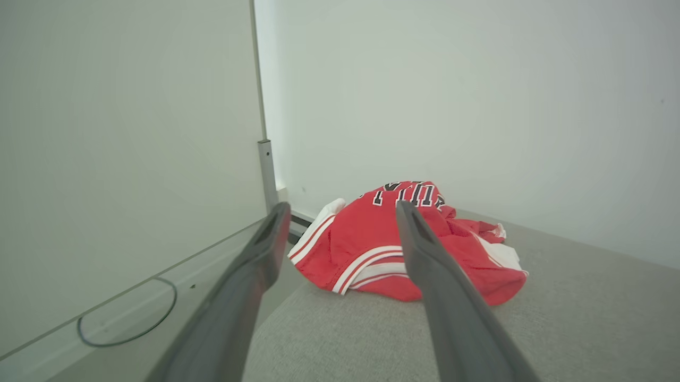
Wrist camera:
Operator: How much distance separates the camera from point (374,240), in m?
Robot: Approximately 0.340 meters.
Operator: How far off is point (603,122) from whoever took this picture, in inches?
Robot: Approximately 19.1 inches.
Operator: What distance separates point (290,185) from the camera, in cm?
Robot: Approximately 102.1 centimeters.
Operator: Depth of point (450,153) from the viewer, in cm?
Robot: Approximately 66.7 centimeters.
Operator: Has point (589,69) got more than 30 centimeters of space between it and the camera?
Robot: Yes.
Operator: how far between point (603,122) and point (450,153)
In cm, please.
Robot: Approximately 30.0 centimeters.
